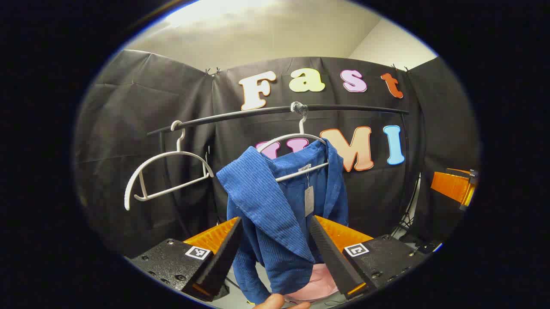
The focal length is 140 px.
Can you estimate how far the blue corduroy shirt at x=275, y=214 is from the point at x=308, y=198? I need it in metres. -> 0.202m
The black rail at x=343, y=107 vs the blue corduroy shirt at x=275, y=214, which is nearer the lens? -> the blue corduroy shirt
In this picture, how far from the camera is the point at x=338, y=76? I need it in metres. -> 0.731m
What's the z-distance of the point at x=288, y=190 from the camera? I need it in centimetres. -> 30.5cm
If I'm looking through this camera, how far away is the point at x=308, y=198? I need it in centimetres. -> 35.2cm
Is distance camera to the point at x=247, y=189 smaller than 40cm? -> yes
